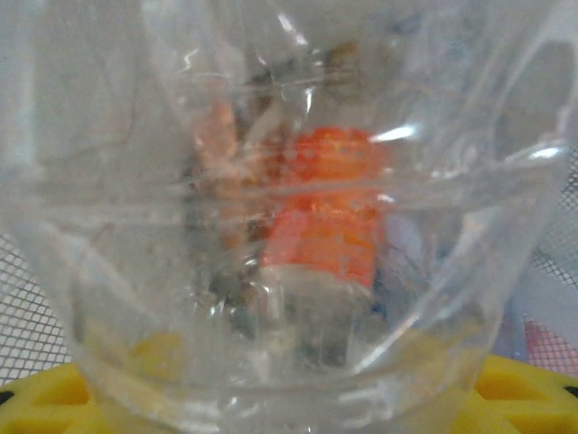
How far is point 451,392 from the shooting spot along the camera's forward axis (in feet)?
0.204

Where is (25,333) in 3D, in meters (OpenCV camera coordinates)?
(-0.223, 0.099, 0.303)

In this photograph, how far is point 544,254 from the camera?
19.5cm

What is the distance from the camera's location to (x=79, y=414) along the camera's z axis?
5.7 centimetres

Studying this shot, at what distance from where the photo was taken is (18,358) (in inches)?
12.04

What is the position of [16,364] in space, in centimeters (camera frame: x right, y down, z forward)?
(-23.4, 12.8, 30.7)

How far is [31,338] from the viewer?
0.302m

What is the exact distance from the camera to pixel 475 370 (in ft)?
0.227

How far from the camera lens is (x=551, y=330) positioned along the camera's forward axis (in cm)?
18.7

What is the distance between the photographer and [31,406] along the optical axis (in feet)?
0.192

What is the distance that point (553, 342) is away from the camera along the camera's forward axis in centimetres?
18.7

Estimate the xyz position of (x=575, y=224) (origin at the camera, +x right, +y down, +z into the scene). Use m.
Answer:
(0.161, 0.004, 0.193)
